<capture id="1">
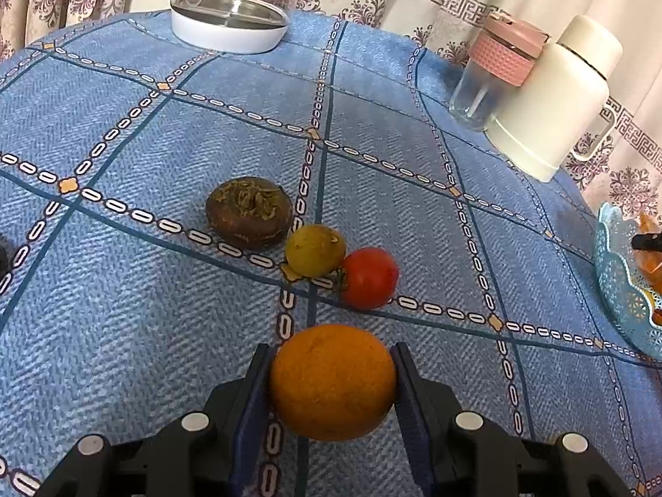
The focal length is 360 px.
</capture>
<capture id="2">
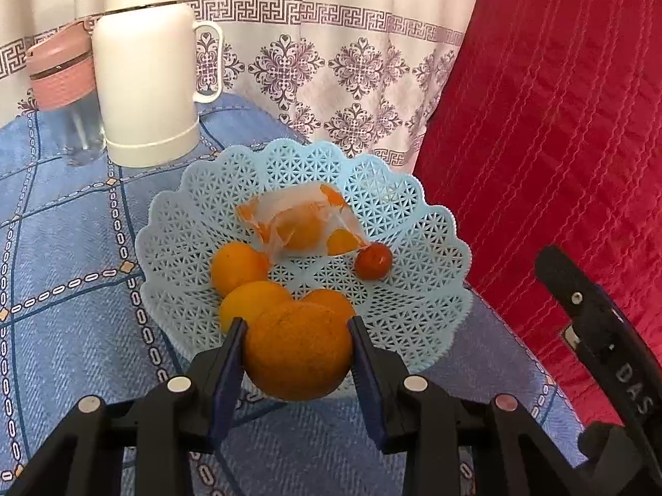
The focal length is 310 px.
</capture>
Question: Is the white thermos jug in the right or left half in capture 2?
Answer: Left

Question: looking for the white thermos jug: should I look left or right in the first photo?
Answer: Right

